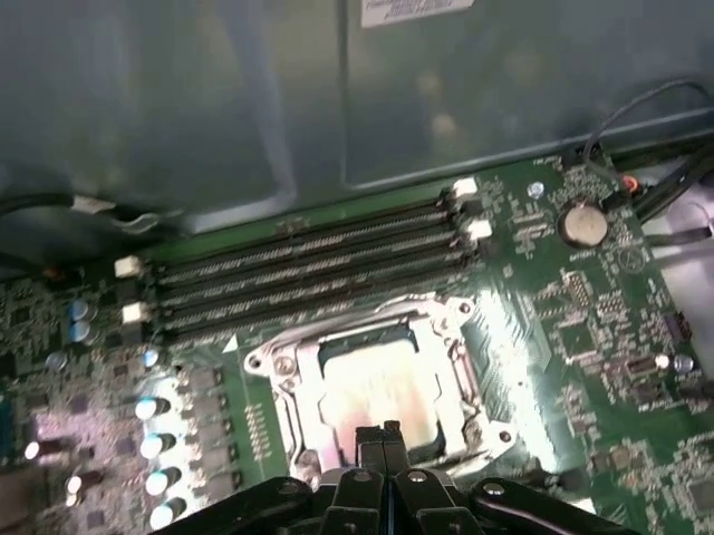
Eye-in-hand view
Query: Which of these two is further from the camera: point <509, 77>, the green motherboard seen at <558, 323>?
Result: the green motherboard seen at <558, 323>
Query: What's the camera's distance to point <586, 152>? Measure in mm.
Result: about 202 millimeters
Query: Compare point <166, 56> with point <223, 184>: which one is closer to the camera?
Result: point <166, 56>
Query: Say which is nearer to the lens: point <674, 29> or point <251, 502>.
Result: point <251, 502>
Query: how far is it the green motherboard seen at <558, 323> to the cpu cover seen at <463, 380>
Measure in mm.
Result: about 52 millimeters
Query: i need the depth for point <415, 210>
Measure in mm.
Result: about 205 millimeters
